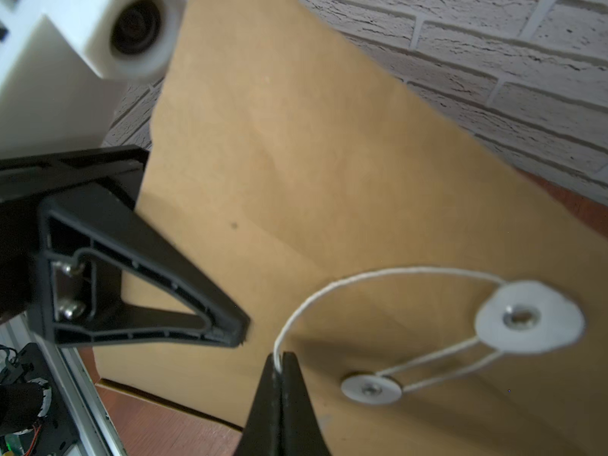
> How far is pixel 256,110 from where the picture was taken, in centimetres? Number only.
6.1
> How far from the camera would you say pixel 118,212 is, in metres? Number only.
0.088
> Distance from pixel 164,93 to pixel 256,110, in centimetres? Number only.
2.5
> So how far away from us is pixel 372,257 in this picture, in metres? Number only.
0.074
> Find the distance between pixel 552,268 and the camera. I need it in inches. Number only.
2.7
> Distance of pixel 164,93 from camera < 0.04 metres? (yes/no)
No.
